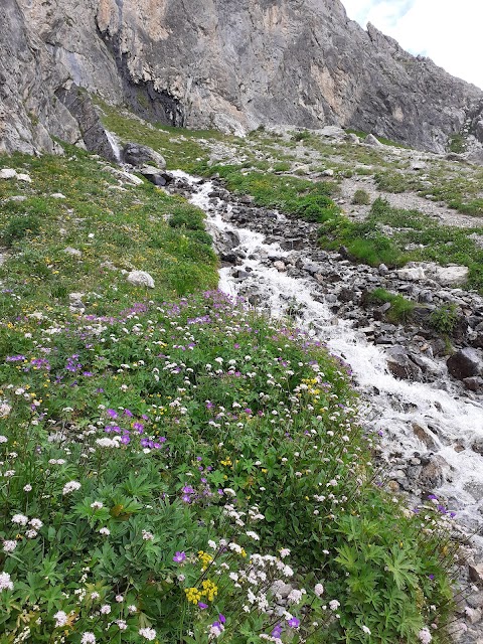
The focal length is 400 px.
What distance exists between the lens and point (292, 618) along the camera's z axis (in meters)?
3.32

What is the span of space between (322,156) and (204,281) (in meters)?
37.9

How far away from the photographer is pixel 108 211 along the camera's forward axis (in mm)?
17984

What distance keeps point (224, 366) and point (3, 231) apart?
1017 centimetres

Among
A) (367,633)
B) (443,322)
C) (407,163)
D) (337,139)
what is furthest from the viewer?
(337,139)

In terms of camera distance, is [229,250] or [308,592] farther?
[229,250]

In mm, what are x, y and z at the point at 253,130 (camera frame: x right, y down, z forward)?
(1972, -32673, 68625)

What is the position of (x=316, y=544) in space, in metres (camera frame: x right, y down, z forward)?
(0.90, 2.66, 4.81)

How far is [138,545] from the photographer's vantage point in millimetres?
3211

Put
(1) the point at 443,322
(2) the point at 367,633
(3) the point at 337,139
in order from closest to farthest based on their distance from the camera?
(2) the point at 367,633
(1) the point at 443,322
(3) the point at 337,139

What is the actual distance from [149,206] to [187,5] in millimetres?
64930

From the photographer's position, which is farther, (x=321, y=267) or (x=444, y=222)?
(x=444, y=222)

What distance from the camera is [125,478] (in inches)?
155

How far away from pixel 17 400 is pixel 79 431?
862 millimetres

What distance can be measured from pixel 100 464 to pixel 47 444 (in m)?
0.65

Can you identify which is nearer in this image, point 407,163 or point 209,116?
point 407,163

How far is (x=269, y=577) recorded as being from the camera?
3.81 m

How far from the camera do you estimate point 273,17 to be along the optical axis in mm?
78250

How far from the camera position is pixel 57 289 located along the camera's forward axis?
9930 mm

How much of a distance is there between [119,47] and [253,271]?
57881 millimetres

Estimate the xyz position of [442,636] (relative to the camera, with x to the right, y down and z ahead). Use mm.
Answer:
(2199, 3444, 4410)

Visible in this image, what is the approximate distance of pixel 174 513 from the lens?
3.72 meters

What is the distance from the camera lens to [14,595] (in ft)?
8.58
